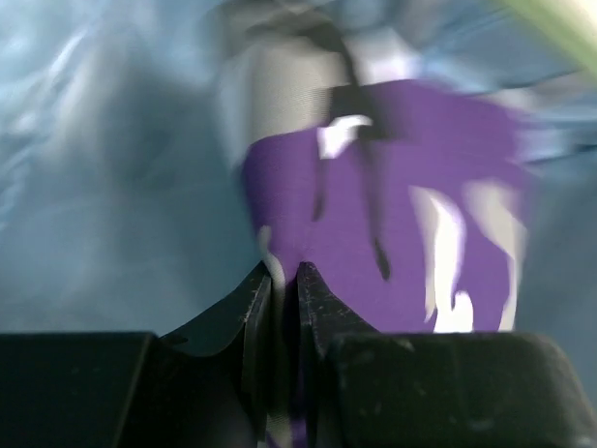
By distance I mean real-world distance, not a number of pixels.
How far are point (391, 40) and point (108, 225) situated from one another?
0.229 metres

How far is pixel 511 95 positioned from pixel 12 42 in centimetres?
35.0

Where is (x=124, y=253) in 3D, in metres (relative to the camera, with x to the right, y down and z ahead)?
(-0.107, 0.018, 0.233)

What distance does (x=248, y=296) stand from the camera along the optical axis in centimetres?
10.4

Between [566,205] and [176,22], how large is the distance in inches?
13.51

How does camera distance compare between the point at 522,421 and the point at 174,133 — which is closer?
the point at 522,421

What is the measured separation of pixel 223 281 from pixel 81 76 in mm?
155

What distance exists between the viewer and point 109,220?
0.752 ft

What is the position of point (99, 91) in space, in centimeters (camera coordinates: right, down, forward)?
(-12.4, -8.2, 23.4)

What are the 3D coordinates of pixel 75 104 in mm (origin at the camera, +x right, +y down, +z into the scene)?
(-136, -73, 230)

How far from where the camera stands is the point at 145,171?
0.238m

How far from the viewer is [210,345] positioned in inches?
2.74

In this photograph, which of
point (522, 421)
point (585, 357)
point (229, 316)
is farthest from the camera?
point (585, 357)

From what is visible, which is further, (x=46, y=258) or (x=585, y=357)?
(x=585, y=357)

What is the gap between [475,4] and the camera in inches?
9.69

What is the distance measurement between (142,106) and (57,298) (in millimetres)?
127

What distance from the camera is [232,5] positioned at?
24.7cm

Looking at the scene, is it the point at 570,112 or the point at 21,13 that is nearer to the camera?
the point at 21,13

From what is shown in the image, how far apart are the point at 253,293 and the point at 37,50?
22.5 cm

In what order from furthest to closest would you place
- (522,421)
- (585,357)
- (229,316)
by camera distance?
(585,357) → (229,316) → (522,421)

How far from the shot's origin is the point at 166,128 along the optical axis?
24.5cm

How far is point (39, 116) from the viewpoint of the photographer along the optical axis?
0.736 ft

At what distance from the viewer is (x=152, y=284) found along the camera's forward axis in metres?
0.239
